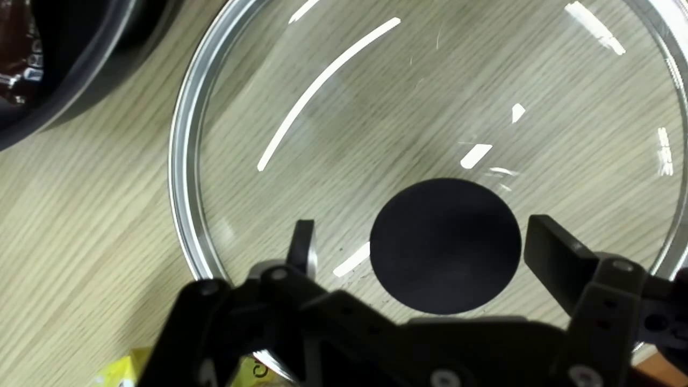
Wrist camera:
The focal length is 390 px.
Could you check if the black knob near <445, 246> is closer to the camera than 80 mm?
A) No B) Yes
A
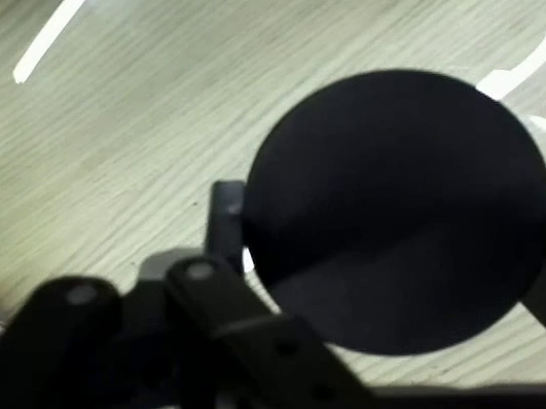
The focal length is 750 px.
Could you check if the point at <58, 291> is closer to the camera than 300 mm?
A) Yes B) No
A
